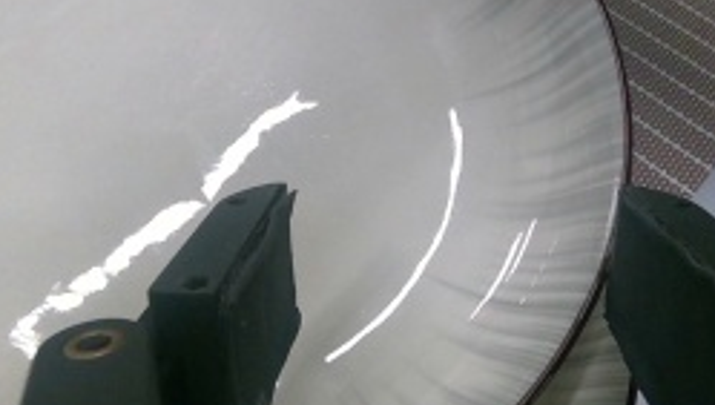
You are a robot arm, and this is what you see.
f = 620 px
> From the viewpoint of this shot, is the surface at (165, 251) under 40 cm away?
Yes
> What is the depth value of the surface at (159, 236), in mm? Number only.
167
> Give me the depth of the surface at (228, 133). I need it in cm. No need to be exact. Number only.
18
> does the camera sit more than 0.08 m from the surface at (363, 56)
Yes
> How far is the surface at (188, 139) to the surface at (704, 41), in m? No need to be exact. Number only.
0.18
